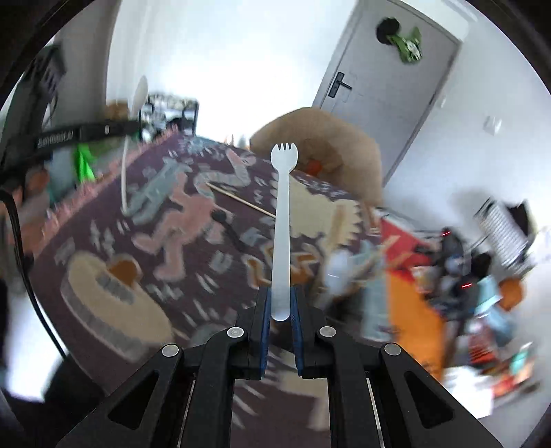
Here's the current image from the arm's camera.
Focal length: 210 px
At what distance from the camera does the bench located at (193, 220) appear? The depth is 36.6cm.
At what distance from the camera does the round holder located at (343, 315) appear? The depth is 19.4cm.
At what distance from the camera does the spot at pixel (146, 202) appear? The depth is 35.6cm.
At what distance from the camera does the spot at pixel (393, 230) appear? The depth is 57.3cm.
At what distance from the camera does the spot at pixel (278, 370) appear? The depth is 24.1cm.
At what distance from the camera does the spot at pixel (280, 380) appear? The depth is 23.2cm.
